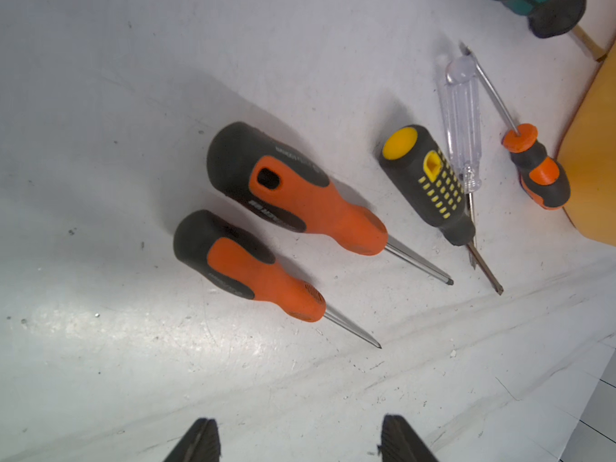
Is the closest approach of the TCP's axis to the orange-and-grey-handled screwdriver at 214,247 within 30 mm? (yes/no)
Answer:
no
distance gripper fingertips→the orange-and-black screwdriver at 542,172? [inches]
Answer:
9.5
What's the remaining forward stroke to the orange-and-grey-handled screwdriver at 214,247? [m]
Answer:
0.043
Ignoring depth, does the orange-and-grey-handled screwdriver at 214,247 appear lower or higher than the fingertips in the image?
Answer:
higher
